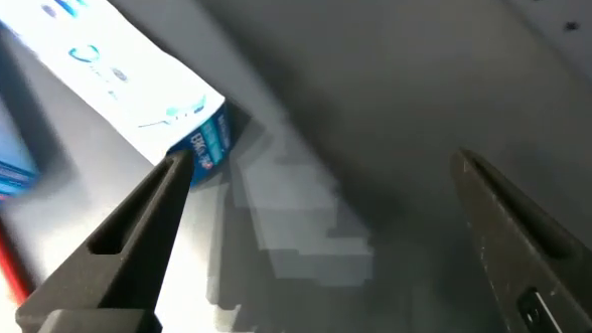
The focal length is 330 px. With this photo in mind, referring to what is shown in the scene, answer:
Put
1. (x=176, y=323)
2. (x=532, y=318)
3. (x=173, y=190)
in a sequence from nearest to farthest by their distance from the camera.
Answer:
1. (x=532, y=318)
2. (x=173, y=190)
3. (x=176, y=323)

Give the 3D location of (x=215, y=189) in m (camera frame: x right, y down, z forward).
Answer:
(-0.040, 0.012, 0.166)

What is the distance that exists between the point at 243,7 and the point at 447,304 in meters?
0.192

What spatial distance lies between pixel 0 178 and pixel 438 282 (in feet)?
0.654

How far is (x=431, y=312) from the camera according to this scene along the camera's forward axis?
14.9 cm

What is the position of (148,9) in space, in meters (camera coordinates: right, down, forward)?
(-0.087, -0.093, 0.195)

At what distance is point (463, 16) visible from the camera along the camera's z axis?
0.643ft

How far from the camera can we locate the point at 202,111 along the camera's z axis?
13.6 cm

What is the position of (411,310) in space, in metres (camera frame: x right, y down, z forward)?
(0.052, 0.065, 0.149)

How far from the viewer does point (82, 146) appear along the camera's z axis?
16.6 cm

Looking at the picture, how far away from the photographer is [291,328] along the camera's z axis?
14.7cm

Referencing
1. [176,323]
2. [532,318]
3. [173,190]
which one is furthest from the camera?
[176,323]

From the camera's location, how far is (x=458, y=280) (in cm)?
15.4

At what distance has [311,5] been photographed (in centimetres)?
19.5

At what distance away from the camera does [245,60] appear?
18.6 centimetres

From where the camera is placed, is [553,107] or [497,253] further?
[553,107]

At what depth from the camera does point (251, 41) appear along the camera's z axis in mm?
189

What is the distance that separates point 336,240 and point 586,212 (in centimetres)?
12.6

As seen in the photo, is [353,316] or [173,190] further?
[353,316]

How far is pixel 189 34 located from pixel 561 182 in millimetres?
215

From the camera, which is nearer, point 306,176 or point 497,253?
point 497,253

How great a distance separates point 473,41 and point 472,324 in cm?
15.1

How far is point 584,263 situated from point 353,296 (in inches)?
3.67
